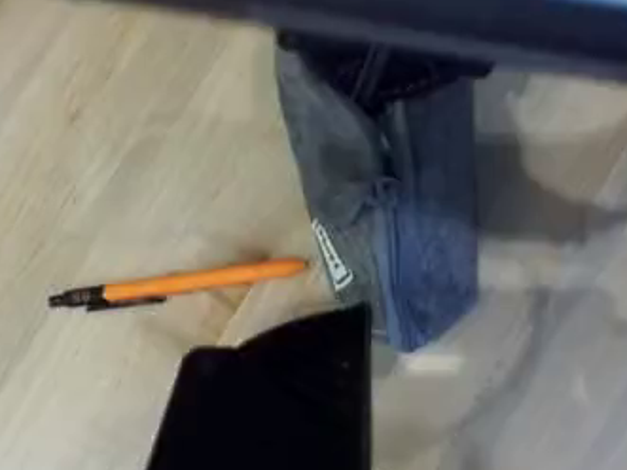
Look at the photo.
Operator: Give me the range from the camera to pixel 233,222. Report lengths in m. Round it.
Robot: 0.40m from the camera.
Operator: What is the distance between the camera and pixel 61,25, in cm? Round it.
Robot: It's about 44cm away.
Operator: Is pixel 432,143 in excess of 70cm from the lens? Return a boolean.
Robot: false
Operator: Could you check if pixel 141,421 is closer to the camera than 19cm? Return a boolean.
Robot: false
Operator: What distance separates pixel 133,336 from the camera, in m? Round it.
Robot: I'd estimate 0.40m.
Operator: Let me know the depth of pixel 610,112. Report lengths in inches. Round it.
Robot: Pixel 610,112 sits about 15in away.
